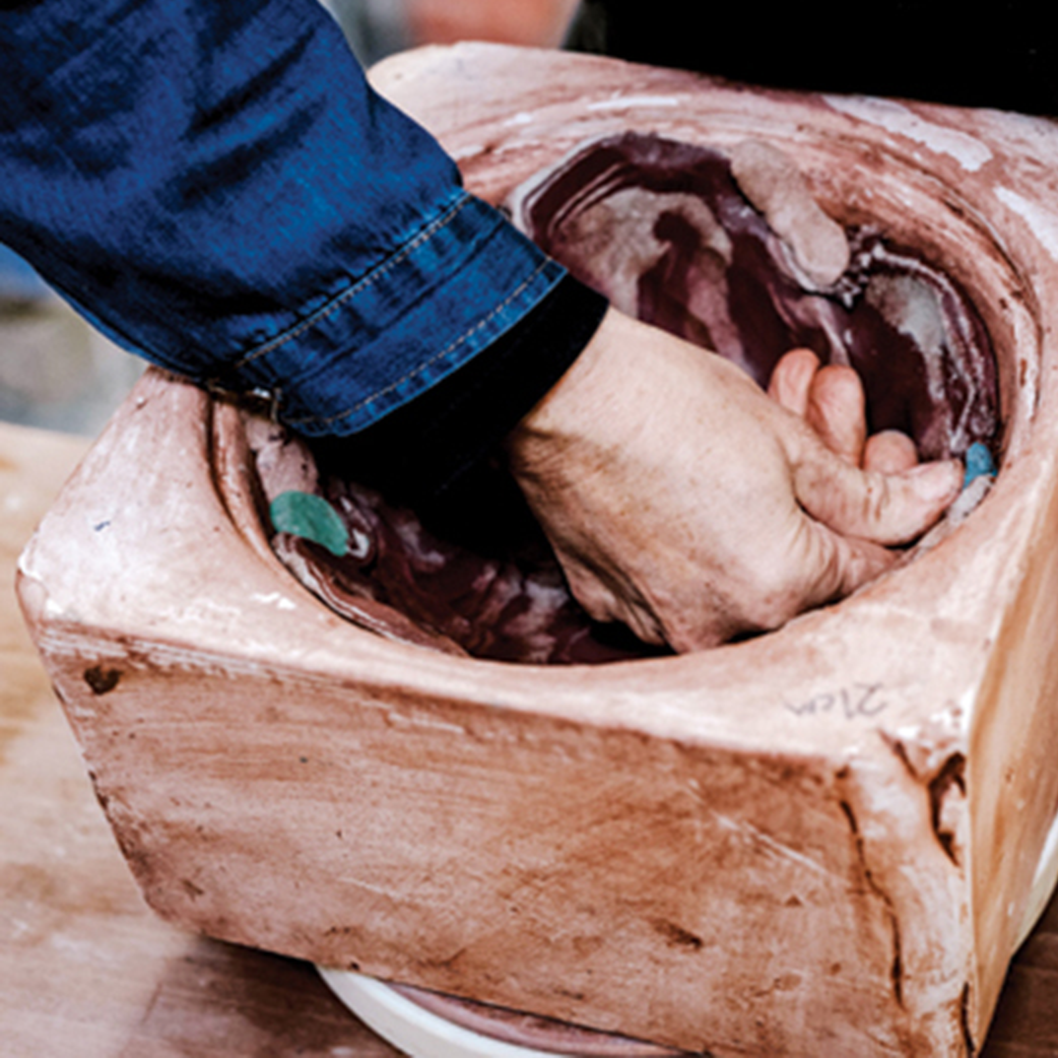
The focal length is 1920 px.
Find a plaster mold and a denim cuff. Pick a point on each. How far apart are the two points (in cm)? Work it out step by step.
Plaster mold: at (654, 768), depth ≈ 52.7 cm
Denim cuff: at (399, 321), depth ≈ 57.9 cm
Offset in the image plane ≈ 14.7 cm
Depth offset = 57.9 - 52.7 = 5.2 cm
Total distance = sqrt(offset in the image plane^2 + depth offset^2) = sqrt(14.7^2 + 5.2^2) = 15.6 cm
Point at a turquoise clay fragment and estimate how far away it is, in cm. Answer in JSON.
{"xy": [309, 520], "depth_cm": 63.1}
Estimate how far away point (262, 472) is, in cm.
63.7
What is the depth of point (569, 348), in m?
0.60
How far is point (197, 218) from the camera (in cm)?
55.7
